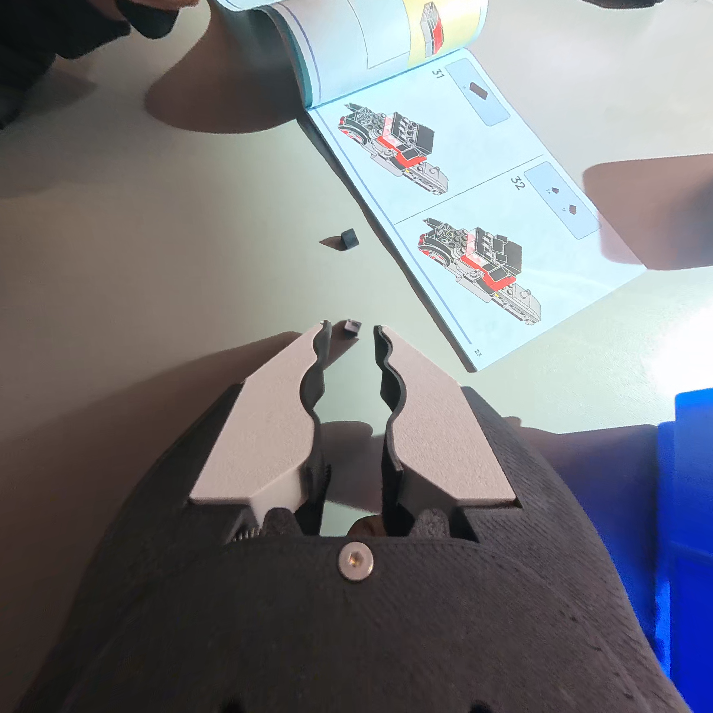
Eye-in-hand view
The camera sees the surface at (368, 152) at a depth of 18.8 cm.
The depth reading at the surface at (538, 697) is 3.8 cm.
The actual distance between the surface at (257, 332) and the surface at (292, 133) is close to 13.3 cm.
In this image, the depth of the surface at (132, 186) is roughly 17.4 cm.
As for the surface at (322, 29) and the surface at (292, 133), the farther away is the surface at (292, 133).
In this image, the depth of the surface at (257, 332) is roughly 15.8 cm.
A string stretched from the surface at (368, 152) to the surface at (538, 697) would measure 22.8 cm.
